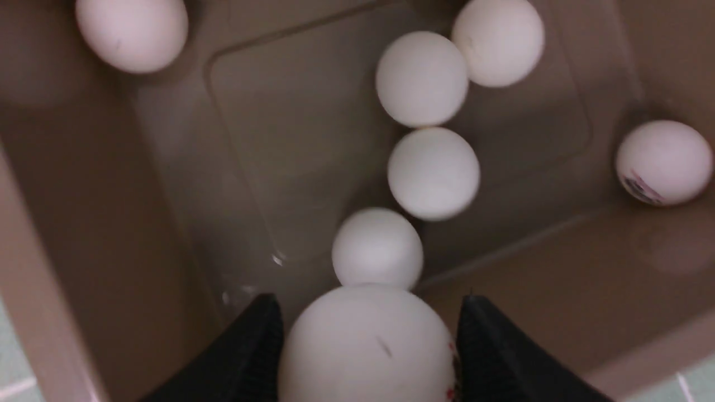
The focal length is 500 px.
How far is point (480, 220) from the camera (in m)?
0.244
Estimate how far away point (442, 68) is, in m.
0.205
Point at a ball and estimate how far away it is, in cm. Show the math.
Location: (420, 79)
Endpoints: (415, 32), (428, 126)
Span in pixels = sqrt((428 - 415)**2 + (126 - 32)**2) = 95 px
Real span ~ 3.9 cm
Distance = focal length * real span / span in pixels = 500 * 3.9 / 95 = 20.5 cm
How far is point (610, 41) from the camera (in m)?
0.260
